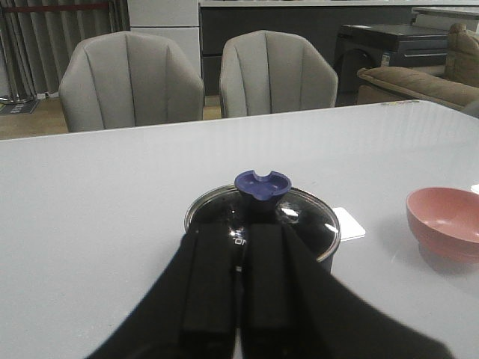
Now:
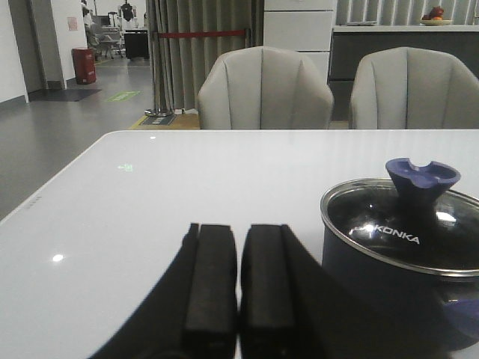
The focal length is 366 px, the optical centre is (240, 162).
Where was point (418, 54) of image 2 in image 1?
[275, 38]
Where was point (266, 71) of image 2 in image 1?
[133, 58]
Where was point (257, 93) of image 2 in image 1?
[126, 82]
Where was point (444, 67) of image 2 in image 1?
[297, 49]
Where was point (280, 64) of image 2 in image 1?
[147, 51]
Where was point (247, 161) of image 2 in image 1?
[120, 166]
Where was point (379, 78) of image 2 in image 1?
[243, 62]
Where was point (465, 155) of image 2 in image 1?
[313, 137]
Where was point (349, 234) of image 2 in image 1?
hidden
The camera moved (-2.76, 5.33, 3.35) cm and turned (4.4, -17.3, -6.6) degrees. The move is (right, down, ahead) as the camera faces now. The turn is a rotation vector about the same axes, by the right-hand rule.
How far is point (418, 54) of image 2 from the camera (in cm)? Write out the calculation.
In image 1: (275, 38)
Lens distortion: small
Corrected for the turn = (275, 38) rotated by (-4.4, 17.3, 6.6) degrees = (405, 71)
Parallax in y = 71 − 54 = 17 px
Pixels from centre = 71 − 162 = -91 px
Depth = (focal length × move down − pixels from centre × move ahead) ÷ parallax = (366 × 5.33 − (-91) × 3.35) ÷ 17 = (1950.78 − (-304.85)) ÷ 17 = 2255.63 ÷ 17 = 132.7 cm
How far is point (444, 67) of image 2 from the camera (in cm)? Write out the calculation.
In image 1: (297, 49)
Lens distortion: small
Corrected for the turn = (297, 49) rotated by (-4.4, 17.3, 6.6) degrees = (430, 84)
Parallax in y = 84 − 67 = 17 px
Pixels from centre = 84 − 162 = -78 px
Depth = (focal length × move down − pixels from centre × move ahead) ÷ parallax = (366 × 5.33 − (-78) × 3.35) ÷ 17 = (1950.78 − (-261.3)) ÷ 17 = 2212.08 ÷ 17 = 130.1 cm
